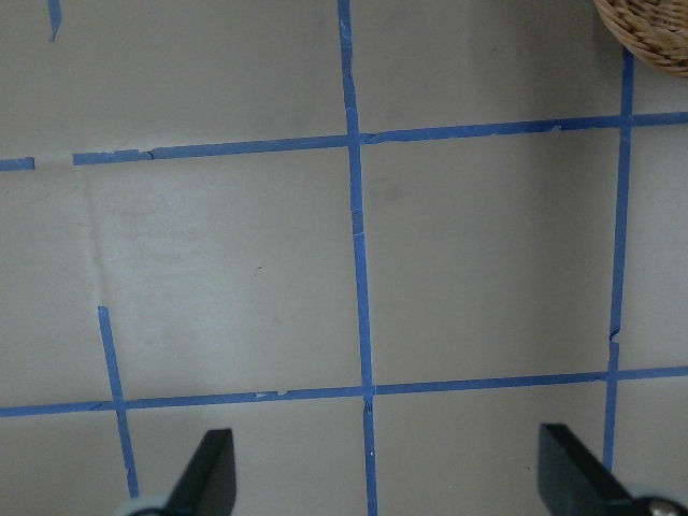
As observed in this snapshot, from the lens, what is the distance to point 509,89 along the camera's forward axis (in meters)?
0.424

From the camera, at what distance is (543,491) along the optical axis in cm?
14.2

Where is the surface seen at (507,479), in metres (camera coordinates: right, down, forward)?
(0.164, 0.225, 0.506)

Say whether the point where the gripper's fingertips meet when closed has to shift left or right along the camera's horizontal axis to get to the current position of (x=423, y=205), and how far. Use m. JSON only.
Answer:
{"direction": "right", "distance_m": 0.057}

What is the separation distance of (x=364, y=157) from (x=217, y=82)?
0.460 ft

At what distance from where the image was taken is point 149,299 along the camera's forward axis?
1.531 ft

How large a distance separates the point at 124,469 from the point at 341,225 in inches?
13.16

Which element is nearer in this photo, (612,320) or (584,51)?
(584,51)

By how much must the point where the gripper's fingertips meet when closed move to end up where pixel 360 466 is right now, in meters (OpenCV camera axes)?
(0.003, 0.152, 0.343)

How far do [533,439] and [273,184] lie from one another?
0.354 m

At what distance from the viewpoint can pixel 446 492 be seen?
510 millimetres

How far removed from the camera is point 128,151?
17.20 inches

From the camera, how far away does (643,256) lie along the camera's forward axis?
17.91 inches

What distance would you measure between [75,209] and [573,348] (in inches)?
18.81

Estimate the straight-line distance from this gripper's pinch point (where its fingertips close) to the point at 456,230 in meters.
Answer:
0.314

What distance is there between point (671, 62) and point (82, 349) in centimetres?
55.0

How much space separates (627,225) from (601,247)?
0.097 ft

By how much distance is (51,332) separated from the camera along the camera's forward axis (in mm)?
475

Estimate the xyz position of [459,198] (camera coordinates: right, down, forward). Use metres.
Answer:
(0.101, -0.053, 0.444)

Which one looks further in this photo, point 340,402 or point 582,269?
point 340,402

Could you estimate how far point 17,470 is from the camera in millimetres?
508

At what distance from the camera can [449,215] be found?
1.468ft

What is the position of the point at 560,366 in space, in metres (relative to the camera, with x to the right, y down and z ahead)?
(0.205, 0.104, 0.479)

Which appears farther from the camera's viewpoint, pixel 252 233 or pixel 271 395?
pixel 271 395

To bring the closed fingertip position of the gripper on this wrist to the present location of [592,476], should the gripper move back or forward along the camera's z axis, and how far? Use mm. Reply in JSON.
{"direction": "back", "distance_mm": 46}
